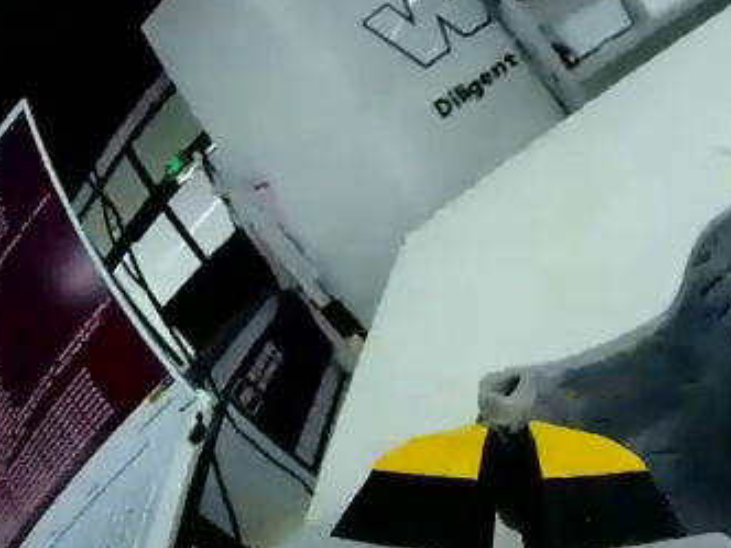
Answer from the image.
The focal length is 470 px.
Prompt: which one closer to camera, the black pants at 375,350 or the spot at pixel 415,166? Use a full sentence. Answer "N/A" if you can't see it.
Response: N/A

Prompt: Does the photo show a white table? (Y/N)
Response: Y

